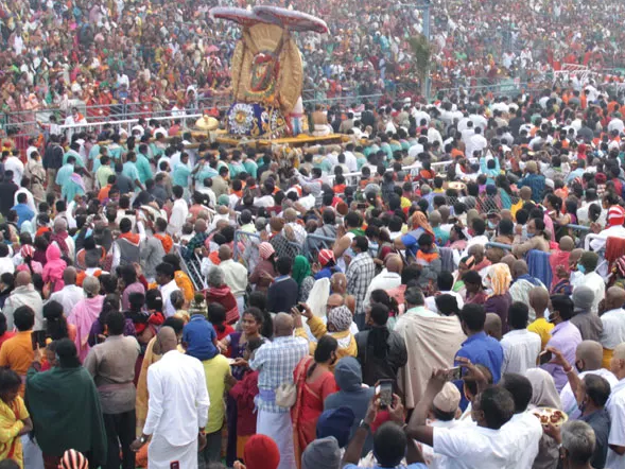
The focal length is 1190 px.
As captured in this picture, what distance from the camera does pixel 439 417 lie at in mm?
5967

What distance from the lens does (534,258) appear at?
10414mm

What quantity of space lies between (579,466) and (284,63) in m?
16.8

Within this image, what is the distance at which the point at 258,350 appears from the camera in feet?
24.7

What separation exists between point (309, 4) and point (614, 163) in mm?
21784

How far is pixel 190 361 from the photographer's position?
724 cm

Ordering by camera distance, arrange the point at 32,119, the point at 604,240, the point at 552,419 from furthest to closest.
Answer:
1. the point at 32,119
2. the point at 604,240
3. the point at 552,419

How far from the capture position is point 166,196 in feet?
49.6

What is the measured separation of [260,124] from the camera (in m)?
21.9

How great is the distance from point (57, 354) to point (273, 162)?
1153 centimetres

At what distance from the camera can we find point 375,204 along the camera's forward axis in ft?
42.8

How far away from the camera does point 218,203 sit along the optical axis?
1483 cm

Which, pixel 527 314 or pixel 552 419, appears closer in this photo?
pixel 552 419

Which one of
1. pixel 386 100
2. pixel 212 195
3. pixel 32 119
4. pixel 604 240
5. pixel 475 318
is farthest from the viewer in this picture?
pixel 386 100

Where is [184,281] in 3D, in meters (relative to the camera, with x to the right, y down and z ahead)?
(-1.10, 0.41, 10.22)

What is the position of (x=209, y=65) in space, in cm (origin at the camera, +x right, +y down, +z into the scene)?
(-247, -407, 2878)

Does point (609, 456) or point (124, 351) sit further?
point (124, 351)

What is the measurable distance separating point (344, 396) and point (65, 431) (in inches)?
74.4

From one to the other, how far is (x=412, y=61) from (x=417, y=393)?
2482 centimetres

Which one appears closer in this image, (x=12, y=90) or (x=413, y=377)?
(x=413, y=377)

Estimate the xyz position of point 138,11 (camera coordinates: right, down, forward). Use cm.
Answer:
(-441, -565, 3037)

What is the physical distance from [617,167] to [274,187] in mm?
4403

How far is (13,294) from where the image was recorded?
365 inches
